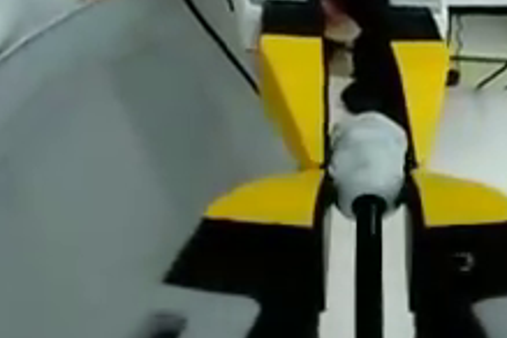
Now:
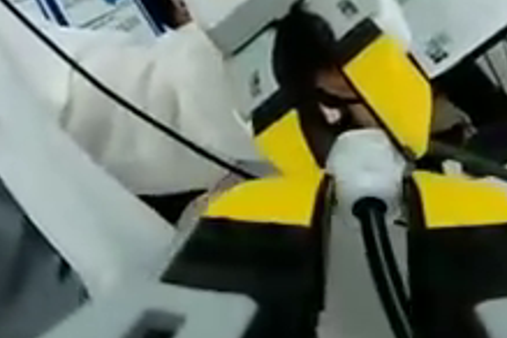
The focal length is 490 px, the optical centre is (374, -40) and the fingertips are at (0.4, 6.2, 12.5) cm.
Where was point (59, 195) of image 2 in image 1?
out of view
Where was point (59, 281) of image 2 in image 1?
out of view
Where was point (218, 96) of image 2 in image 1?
out of view
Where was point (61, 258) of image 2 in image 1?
out of view
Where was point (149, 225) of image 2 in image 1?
out of view
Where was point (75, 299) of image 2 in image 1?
out of view
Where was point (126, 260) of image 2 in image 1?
[23, 8]
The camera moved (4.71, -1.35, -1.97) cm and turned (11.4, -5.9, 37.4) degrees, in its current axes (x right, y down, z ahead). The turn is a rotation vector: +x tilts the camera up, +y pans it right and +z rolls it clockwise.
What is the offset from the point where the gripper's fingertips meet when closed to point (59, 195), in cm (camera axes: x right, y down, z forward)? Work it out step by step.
Same point in image 1: out of view, so can't triangulate
Estimated depth ≈ 23.1 cm
Right of the camera ≈ -19.6 cm
Down from the camera ≈ 14.6 cm
Offset = (right, down, depth) - fingertips = (-19.6, 14.6, 23.1) - (0.4, 6.2, 12.5) = (-20.0, 8.4, 10.6) cm
Would the fingertips close on that exact spot? no
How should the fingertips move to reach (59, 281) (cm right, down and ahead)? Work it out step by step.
Same point in image 1: out of view, so can't triangulate
Estimated depth ≈ 17.6 cm
Right of the camera ≈ -16.7 cm
Down from the camera ≈ 17.0 cm
Offset = (right, down, depth) - fingertips = (-16.7, 17.0, 17.6) - (0.4, 6.2, 12.5) = (-17.1, 10.8, 5.1) cm
Would the fingertips close on that exact spot? no
